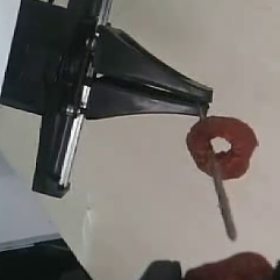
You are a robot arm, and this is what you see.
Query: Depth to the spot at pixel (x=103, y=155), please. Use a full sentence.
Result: From where the picture was taken, the spot at pixel (x=103, y=155) is about 58.8 cm away.
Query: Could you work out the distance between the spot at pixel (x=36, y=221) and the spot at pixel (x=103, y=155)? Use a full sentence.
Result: The spot at pixel (x=36, y=221) and the spot at pixel (x=103, y=155) are 86.3 cm apart.
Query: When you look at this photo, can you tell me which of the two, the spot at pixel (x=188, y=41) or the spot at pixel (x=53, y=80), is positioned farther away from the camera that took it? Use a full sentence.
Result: Checking the spot at pixel (x=188, y=41) against the spot at pixel (x=53, y=80), the farther from the camera turns out to be the spot at pixel (x=188, y=41).
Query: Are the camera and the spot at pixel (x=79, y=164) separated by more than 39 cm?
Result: Yes.
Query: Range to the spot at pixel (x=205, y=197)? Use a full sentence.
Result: In camera coordinates, the spot at pixel (x=205, y=197) has a depth of 45.1 cm.
